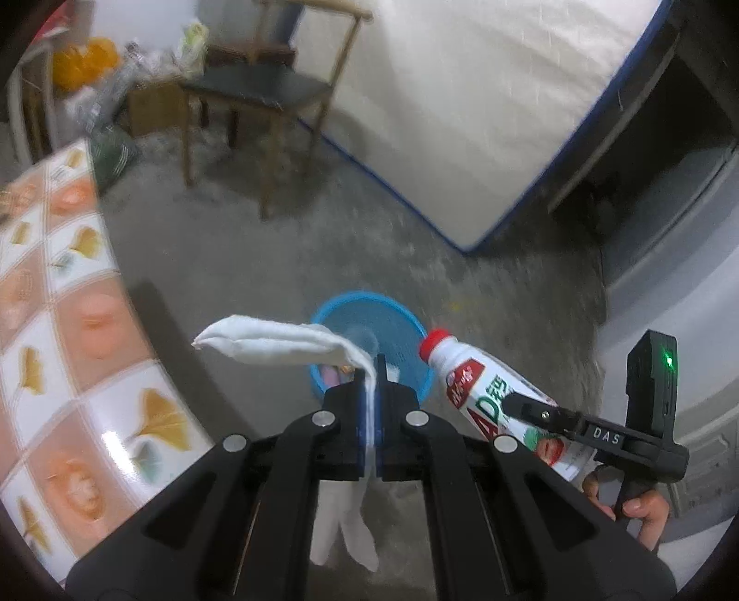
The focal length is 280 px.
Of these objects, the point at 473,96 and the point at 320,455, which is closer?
the point at 320,455

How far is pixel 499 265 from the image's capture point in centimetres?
121.7

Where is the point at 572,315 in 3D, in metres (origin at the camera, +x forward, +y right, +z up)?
(1.282, 1.123, -0.122)

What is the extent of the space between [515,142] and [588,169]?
1.364 meters

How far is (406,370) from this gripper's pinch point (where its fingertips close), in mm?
503

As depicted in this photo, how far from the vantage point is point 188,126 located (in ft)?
2.181

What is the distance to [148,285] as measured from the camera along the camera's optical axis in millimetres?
615

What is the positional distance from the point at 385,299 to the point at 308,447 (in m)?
0.525

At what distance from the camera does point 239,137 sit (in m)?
1.086

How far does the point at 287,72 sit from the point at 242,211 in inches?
19.95

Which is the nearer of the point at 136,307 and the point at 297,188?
the point at 136,307

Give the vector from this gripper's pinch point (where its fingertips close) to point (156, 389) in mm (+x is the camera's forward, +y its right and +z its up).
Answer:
(23, -155, -35)

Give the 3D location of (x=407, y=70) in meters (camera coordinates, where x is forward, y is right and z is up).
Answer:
(0.860, 0.146, 0.880)

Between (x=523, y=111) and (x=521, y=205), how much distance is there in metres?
0.357

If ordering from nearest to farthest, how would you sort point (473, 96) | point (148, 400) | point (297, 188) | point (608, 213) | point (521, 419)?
point (148, 400), point (521, 419), point (473, 96), point (297, 188), point (608, 213)

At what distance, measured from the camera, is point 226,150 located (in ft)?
3.313

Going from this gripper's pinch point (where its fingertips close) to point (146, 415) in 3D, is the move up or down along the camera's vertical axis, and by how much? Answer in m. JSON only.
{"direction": "down", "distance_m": 0.048}

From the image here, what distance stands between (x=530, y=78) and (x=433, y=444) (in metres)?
1.091

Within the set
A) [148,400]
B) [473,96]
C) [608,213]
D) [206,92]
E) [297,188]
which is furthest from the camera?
[608,213]

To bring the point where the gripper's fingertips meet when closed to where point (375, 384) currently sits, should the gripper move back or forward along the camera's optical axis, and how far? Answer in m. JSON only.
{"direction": "back", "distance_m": 0.025}

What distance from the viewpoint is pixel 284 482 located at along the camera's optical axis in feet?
0.177

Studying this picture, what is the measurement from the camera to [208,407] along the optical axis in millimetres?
535

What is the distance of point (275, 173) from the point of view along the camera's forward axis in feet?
3.351

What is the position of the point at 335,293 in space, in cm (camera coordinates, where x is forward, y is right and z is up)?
(82.1, -10.1, 0.0)

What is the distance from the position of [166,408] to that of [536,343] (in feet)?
4.039

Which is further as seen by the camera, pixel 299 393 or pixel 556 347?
pixel 556 347

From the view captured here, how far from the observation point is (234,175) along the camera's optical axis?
3.097ft
